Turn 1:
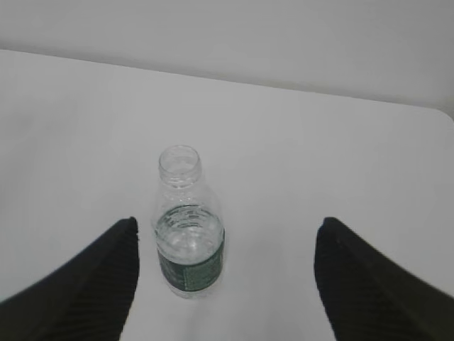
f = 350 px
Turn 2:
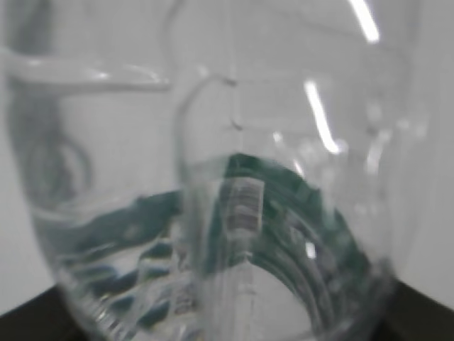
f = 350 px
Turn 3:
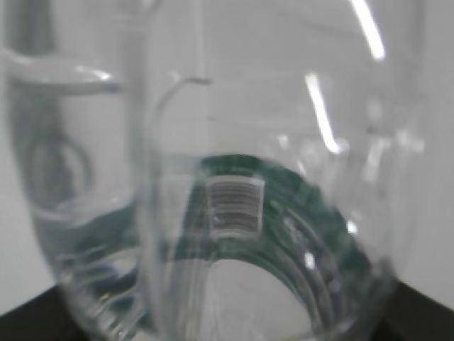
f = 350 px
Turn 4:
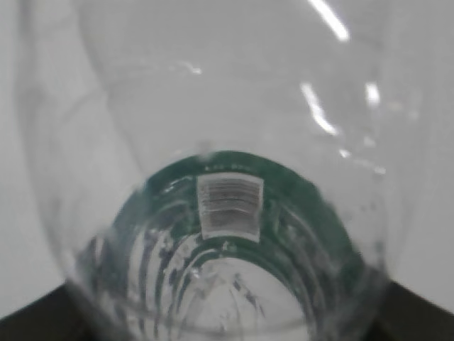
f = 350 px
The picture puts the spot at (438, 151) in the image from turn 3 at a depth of 24.5 centimeters.
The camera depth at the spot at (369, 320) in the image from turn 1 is 8.2 centimeters.
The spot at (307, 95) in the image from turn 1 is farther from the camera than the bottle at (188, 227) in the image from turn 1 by 28.9 centimeters.
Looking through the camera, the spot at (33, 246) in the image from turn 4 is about 26.7 centimeters away.
